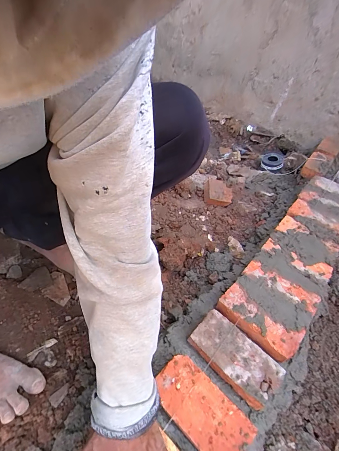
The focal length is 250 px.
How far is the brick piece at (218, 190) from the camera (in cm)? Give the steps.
Edges: (203, 192), (232, 192)
Actual span ≈ 9.7 cm
Span in pixels = 232 − 203 = 29 px
Depth = focal length × actual span ÷ span in pixels = 250 × 9.7 ÷ 29 = 83.6 cm
